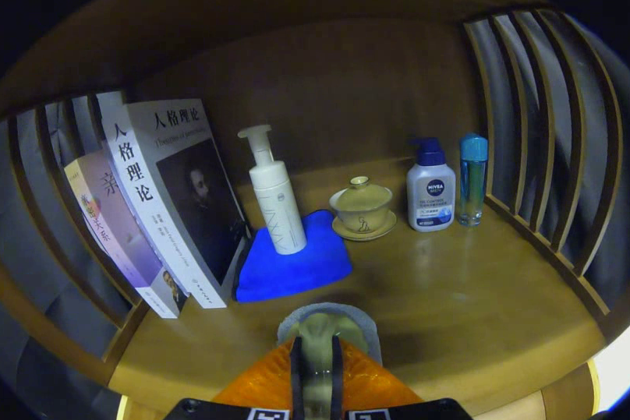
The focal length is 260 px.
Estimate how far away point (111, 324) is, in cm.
22.0
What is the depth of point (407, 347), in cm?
18.5
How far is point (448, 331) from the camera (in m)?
0.19
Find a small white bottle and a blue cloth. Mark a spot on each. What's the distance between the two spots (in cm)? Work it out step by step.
Small white bottle: at (431, 174), depth ≈ 26.5 cm
Blue cloth: at (275, 276), depth ≈ 26.8 cm
Difference in the image plane ≈ 21.8 cm
Depth difference = 26.8 - 26.5 = 0.3 cm
Total distance = √(difference in the image plane² + depth difference²) = √(21.8² + 0.3²) = 21.8 cm
